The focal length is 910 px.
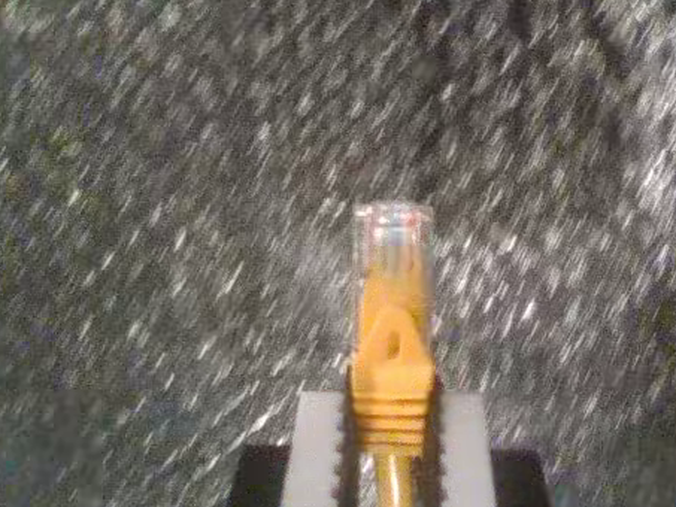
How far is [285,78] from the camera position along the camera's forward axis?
0.769ft

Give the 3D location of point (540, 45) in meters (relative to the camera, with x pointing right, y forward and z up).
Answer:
(0.052, 0.228, 0.053)

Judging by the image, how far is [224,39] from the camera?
0.23m

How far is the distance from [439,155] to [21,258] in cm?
11.7

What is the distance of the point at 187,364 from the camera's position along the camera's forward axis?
10.34 inches

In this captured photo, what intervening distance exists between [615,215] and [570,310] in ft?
0.10

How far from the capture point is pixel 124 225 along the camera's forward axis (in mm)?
250

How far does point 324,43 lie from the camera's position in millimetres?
231

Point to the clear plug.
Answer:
[391,230]

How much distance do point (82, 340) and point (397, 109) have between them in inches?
4.31

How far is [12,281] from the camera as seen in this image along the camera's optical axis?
257 millimetres

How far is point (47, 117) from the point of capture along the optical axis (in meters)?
0.24

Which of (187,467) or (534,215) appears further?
(187,467)

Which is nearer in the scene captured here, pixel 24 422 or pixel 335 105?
pixel 335 105

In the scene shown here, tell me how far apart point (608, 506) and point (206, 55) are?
0.17 m

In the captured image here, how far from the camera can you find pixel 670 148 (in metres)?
0.23

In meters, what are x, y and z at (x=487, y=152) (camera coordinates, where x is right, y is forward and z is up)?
(0.039, 0.238, 0.027)

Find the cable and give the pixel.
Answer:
[391, 342]
